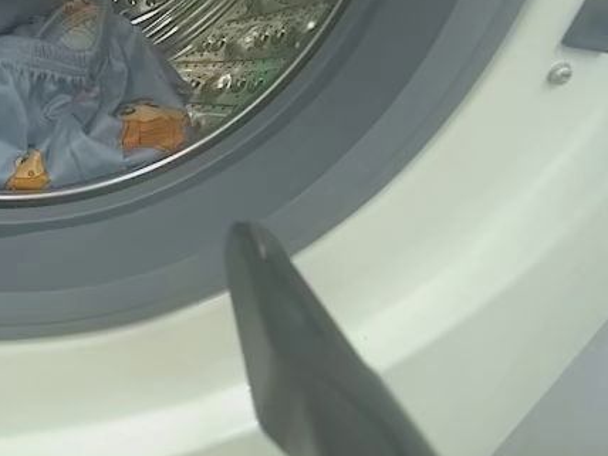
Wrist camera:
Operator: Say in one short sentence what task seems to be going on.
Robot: The gripper seems to be loading or unloading laundry at a front-loading washing machine.
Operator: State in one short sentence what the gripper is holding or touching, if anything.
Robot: The gripper doesn't appear to be holding anything.
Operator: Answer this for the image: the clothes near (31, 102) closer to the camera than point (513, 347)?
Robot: Yes
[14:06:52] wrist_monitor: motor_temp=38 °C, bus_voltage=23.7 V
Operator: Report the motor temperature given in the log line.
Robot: 38 °C
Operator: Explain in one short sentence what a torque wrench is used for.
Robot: A torque wrench is used to tighten a bolt or nut to a specific torque.
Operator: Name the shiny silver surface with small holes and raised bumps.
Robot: The inside of a metal drum
